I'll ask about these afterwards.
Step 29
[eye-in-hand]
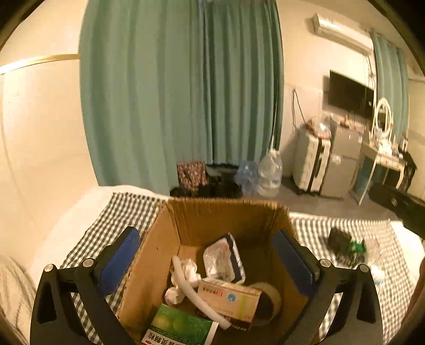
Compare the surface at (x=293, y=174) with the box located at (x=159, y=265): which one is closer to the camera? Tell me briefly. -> It's the box located at (x=159, y=265).
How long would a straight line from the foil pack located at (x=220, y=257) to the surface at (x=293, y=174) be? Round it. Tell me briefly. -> Roughly 1.78 meters in a straight line.
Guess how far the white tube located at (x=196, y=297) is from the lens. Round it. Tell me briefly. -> 0.22 meters or so.
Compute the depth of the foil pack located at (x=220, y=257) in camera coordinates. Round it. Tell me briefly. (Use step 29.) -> Depth: 0.29 meters.
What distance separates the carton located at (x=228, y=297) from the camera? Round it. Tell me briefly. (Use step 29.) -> Somewhere near 0.20 meters.
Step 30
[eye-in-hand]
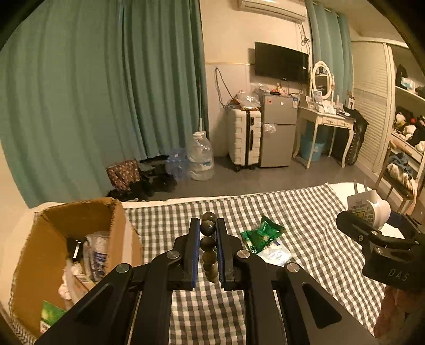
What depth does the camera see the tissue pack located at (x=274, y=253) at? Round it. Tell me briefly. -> It's 0.28 meters away.
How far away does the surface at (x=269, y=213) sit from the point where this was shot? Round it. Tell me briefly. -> 0.38 meters.
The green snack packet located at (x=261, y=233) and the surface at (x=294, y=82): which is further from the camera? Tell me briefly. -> The more distant is the surface at (x=294, y=82).
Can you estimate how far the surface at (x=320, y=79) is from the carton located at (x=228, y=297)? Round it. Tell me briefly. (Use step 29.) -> That's roughly 2.08 meters.
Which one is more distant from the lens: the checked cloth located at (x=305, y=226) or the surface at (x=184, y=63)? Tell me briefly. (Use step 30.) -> That's the surface at (x=184, y=63).
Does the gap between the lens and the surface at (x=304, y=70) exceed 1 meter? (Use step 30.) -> Yep.
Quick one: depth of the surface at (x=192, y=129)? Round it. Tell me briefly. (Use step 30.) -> About 1.89 meters.
